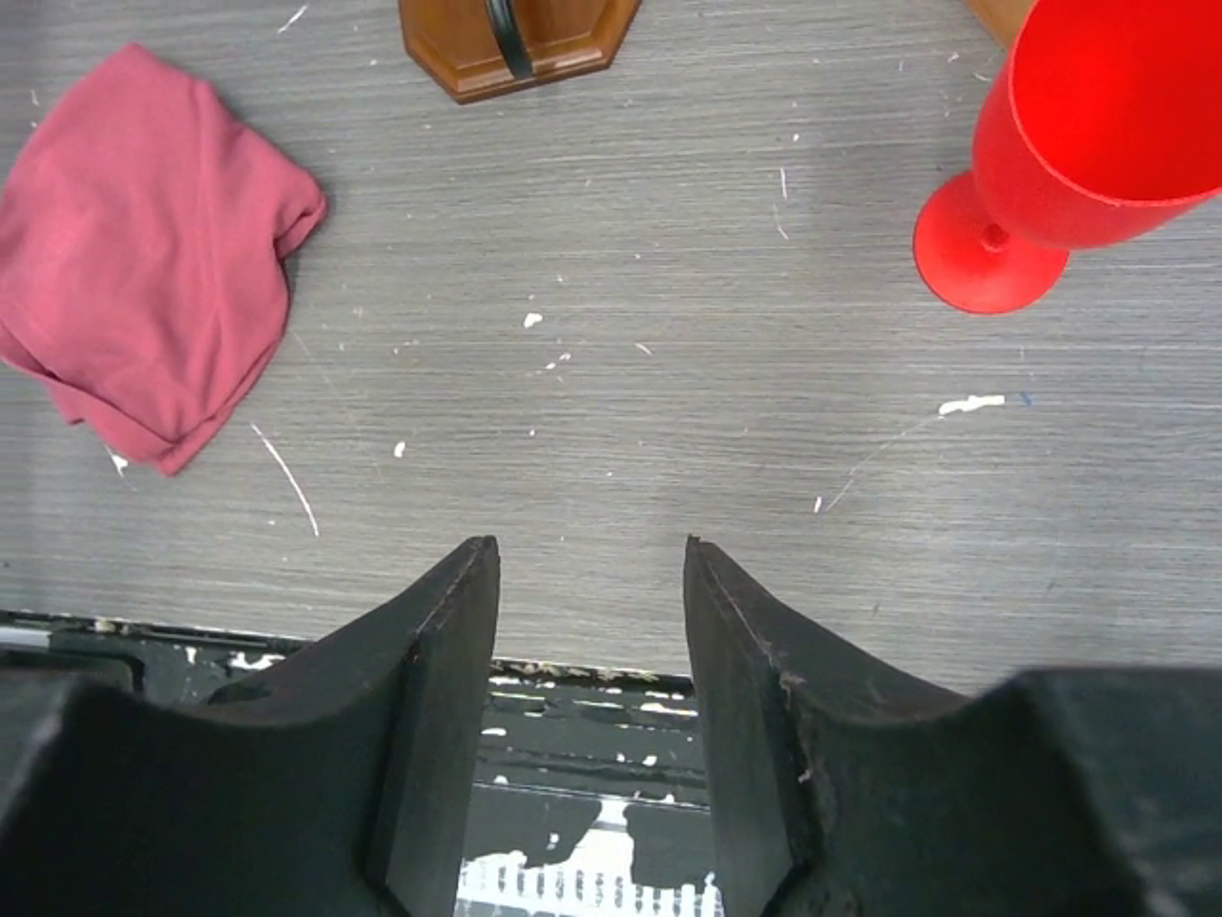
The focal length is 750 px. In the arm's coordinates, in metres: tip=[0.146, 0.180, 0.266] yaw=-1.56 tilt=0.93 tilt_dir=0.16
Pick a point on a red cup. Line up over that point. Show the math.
Red cup: at (1096, 144)
Going straight down, the gripper lands at: (693, 517)
Offset right in the image ≈ 0.168 m
Offset up in the image ≈ 0.149 m
Image right, in the arm's axes = (cos(yaw), sin(yaw)) = (cos(-1.56), sin(-1.56)) = (0.011, -1.000)
Image up, in the arm's axes = (-sin(yaw), cos(yaw)) = (1.000, 0.011)
Move = offset right × image right + offset up × image up = 0.168 × (0.011, -1.000) + 0.149 × (1.000, 0.011) = (0.151, -0.166) m
New position = tip + move = (0.146, 0.180) + (0.151, -0.166) = (0.297, 0.014) m
Length of the move = √(0.151² + (-0.166)²) = 0.224 m
Lined up before moving (within 0.02 m)? 0.224 ≥ 0.02, so no
